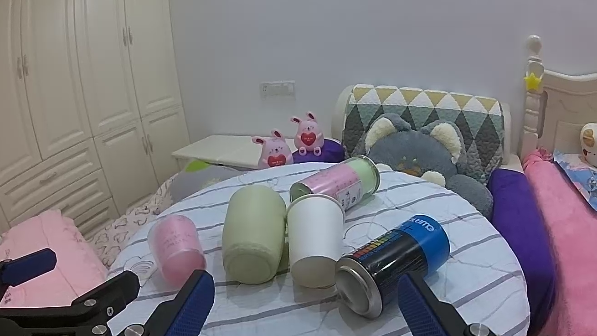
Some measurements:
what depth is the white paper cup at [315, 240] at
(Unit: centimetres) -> 27.6 centimetres
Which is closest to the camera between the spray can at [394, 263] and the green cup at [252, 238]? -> the spray can
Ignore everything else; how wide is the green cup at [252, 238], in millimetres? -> 69 millimetres
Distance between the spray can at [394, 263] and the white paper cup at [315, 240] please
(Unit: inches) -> 3.3 inches
